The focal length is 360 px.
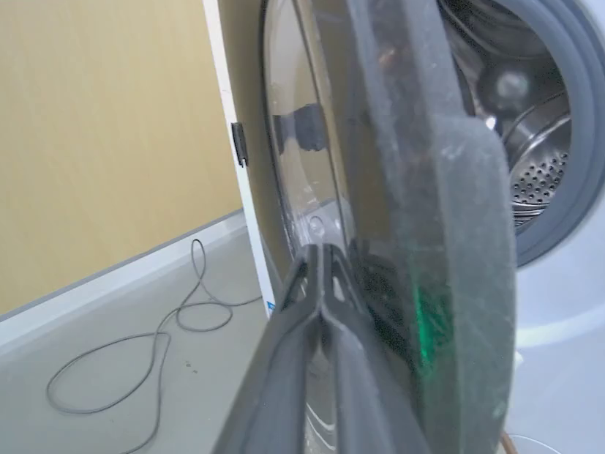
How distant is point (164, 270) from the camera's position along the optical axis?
1105 millimetres

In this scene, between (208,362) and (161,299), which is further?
(161,299)

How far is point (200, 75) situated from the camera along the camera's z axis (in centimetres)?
110.8

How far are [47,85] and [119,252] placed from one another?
1.573 ft

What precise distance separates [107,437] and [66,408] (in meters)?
0.13

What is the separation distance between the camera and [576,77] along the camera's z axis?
26.6 cm

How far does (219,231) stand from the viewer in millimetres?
1281

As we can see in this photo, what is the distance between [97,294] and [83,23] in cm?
70.3

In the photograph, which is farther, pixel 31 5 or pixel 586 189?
pixel 31 5

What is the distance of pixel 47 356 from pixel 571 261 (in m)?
1.02

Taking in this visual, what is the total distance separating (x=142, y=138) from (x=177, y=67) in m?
0.23

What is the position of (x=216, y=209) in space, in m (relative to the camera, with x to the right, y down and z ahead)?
(-0.311, -0.061, 1.308)

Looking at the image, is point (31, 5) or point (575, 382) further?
point (31, 5)

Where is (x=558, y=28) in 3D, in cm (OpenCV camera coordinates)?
(19.4, -15.1, 26.1)

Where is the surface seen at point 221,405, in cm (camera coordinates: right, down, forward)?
(-15.2, 33.4, 66.4)

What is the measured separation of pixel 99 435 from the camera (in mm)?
636

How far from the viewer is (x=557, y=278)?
0.33 m

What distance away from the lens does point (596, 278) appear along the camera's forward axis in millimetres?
304

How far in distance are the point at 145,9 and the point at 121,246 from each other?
655 mm

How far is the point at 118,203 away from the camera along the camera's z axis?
3.437 ft

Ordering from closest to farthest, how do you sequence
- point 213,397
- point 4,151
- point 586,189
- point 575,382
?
point 586,189 → point 575,382 → point 213,397 → point 4,151

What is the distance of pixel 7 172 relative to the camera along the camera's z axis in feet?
2.74

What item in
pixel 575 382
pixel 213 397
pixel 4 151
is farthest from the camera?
pixel 4 151
